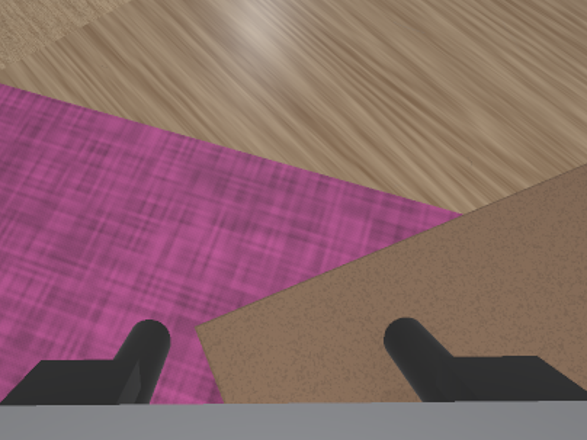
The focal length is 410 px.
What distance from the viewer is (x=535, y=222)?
17.3cm

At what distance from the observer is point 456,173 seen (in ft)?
0.981

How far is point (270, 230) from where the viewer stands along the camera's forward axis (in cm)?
26.2

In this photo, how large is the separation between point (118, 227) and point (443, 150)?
0.226m

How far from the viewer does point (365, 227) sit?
270 mm

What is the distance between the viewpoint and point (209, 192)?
0.270 metres

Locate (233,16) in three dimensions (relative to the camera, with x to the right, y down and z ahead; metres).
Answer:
(-0.051, -0.161, 0.350)

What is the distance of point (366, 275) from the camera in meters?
0.155

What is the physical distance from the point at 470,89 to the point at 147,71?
0.788 ft

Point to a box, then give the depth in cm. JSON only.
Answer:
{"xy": [486, 296], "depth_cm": 15.6}

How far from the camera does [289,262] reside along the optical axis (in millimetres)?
253

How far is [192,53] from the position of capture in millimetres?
328

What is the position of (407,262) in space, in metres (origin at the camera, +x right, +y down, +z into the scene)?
(0.042, 0.017, 0.159)

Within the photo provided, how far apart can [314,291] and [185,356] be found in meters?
0.110
